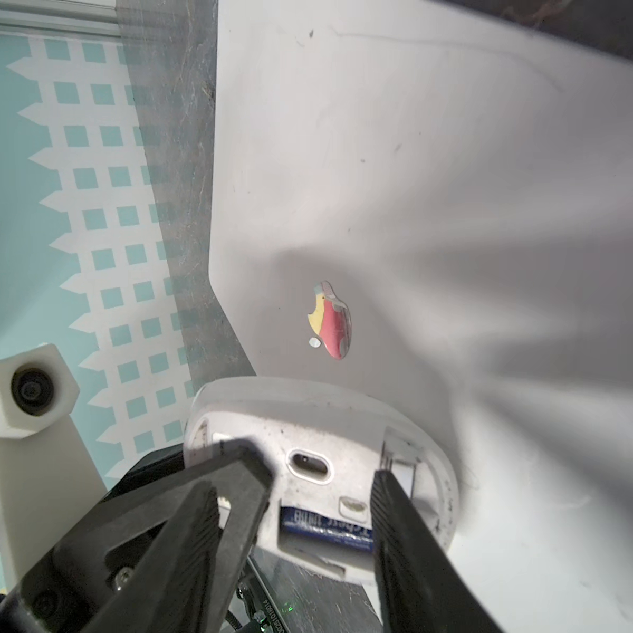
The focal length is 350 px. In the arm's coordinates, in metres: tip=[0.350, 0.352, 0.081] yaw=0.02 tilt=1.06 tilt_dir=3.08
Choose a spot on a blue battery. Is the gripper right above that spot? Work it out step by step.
Blue battery: pixel (298, 521)
Where the gripper would land: (388, 458)
Offset right in the picture ≈ -0.016 m
Offset up in the picture ≈ -0.031 m
Picture right, in the arm's axes = (cos(yaw), sin(yaw)) = (cos(0.02), sin(0.02)) = (1.000, 0.020)
Picture up, in the arm's axes = (-sin(yaw), cos(yaw)) = (-0.020, 1.000)
Move = offset right × picture right + offset up × picture up = -0.016 × (1.000, 0.020) + (-0.031) × (-0.020, 1.000) = (-0.015, -0.031) m
Target = tip + move = (0.350, 0.352) + (-0.015, -0.031) = (0.335, 0.321) m
Distance to move = √((-0.015)² + (-0.031)²) = 0.034 m
Lined up (within 0.02 m)? 0.034 ≥ 0.02, so no
